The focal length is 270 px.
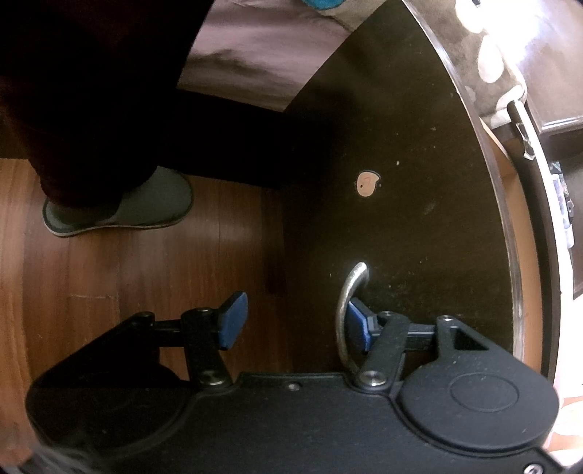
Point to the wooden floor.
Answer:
[109,276]

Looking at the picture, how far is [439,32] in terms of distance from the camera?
219mm

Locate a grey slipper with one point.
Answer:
(120, 211)

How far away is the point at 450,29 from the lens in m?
0.21
